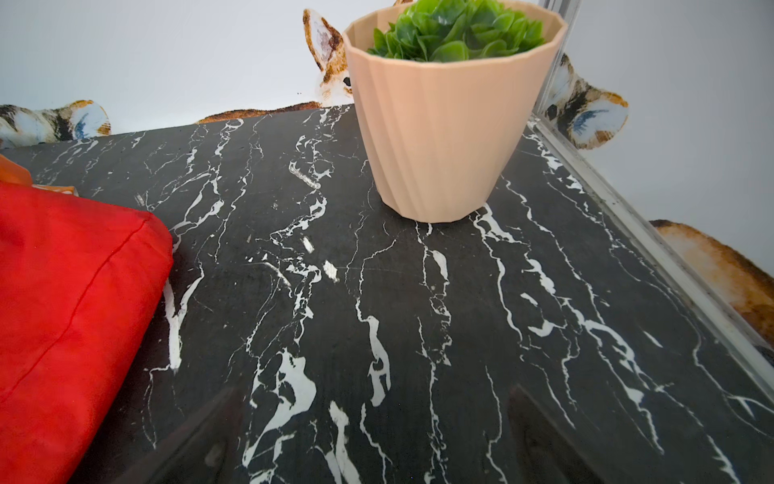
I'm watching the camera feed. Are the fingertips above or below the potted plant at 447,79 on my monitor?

In the picture, the fingertips are below the potted plant at 447,79.

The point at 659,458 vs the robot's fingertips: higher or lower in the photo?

In the photo, the point at 659,458 appears lower than the robot's fingertips.

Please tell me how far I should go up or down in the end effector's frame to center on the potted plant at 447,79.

Just 97 millimeters up.

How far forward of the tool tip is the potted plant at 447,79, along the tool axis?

Still 96 millimeters.

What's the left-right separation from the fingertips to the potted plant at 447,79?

Should be 35 millimeters right.

